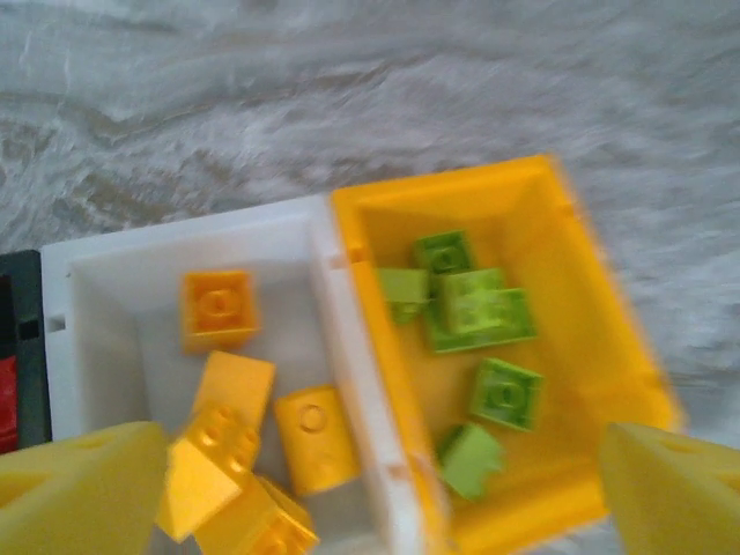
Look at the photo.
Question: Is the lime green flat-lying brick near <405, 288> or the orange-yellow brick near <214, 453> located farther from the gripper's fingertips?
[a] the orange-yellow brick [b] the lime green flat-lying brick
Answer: b

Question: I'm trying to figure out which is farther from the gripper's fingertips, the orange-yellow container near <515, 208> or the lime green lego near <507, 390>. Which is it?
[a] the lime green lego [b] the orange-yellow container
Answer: b

